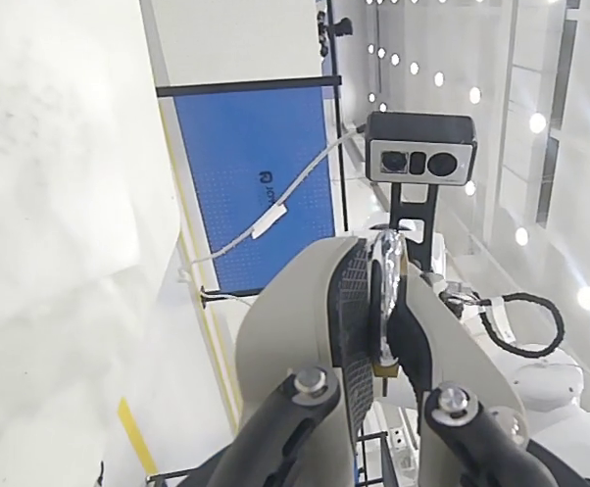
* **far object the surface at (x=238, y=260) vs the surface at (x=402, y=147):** surface at (x=238, y=260)
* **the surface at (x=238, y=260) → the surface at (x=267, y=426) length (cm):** 350
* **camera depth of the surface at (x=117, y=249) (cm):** 44
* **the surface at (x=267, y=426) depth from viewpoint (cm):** 8
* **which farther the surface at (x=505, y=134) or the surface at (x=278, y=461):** surface at (x=505, y=134)
